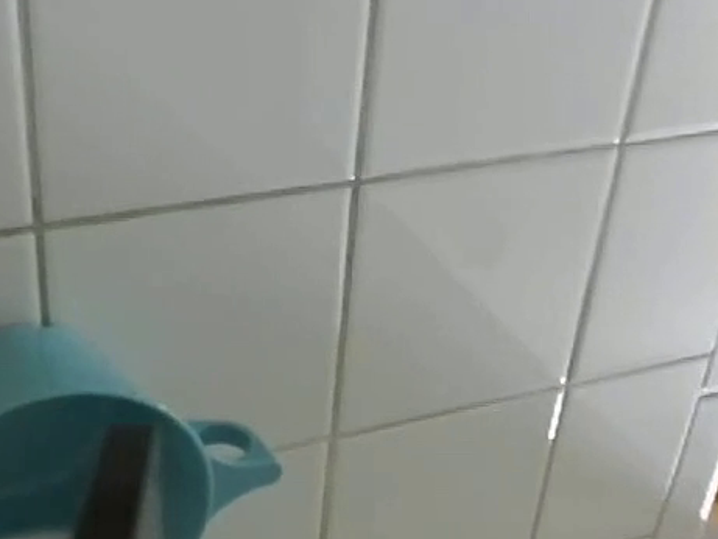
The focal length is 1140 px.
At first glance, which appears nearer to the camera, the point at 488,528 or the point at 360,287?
the point at 360,287

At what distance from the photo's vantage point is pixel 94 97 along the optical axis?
340 mm

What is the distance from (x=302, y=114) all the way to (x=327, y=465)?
15.2cm

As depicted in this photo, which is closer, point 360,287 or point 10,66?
point 10,66

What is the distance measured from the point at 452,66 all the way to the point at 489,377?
0.14 metres

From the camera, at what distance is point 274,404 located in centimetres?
42.9

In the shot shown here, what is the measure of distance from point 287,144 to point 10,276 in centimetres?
10.0

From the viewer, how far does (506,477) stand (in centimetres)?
50.9

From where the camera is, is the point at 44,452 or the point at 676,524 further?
the point at 676,524

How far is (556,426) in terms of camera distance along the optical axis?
20.03 inches

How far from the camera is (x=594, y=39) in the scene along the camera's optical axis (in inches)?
16.41

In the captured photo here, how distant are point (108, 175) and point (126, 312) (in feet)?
0.17

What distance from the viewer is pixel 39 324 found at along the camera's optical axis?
0.37 meters

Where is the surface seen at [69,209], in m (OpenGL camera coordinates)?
(-0.091, 0.019, -0.354)

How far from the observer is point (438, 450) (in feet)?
1.58

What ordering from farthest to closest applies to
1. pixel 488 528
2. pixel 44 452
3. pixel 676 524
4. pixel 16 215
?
pixel 676 524 > pixel 488 528 > pixel 44 452 > pixel 16 215

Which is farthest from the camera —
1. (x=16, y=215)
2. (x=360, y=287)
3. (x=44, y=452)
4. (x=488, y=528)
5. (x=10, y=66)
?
(x=488, y=528)

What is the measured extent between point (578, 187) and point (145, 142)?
0.577 ft

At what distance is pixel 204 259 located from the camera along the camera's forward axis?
38.6 centimetres

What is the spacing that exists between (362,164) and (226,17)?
7.5 cm

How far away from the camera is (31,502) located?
0.38 m

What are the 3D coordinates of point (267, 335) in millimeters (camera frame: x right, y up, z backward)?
(-34, -24, -413)

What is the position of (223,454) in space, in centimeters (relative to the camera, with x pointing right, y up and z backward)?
(-4.5, -6.1, -37.0)
